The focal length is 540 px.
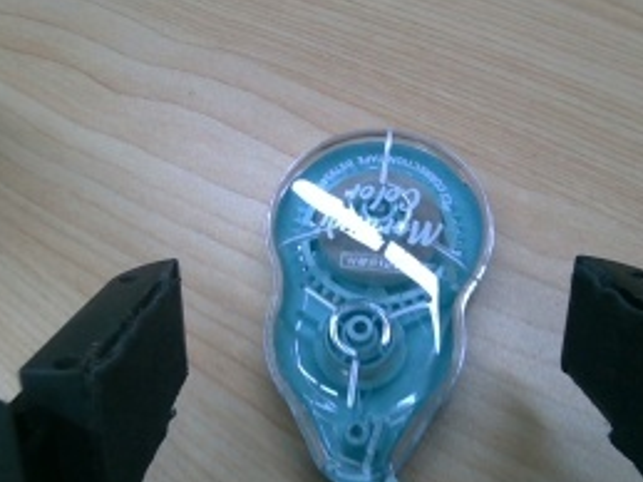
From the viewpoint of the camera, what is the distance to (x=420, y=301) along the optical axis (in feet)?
0.371

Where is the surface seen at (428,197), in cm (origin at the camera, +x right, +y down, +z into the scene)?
(2.4, -1.0, 12.3)

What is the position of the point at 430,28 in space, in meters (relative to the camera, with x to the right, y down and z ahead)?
(0.036, -0.069, 0.176)

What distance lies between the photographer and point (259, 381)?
12.0 centimetres

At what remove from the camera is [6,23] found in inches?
7.48

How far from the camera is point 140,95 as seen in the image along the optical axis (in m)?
0.168

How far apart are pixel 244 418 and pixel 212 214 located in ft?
0.179

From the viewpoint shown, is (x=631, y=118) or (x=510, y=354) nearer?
(x=510, y=354)

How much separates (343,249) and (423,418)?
0.038 meters

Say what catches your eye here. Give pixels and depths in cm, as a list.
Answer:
- teal correction-tape dispenser (373,314): 11.2 cm
- counter (50,103): 16.9 cm

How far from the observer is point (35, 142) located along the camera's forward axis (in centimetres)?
16.1

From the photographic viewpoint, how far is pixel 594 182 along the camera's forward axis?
14.2cm

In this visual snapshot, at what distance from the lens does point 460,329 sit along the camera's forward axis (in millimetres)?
113

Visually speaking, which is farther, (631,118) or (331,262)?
(631,118)

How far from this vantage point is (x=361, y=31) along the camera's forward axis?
0.178 metres

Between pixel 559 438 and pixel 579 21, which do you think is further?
pixel 579 21

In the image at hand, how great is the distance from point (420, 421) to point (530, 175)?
7.5 cm
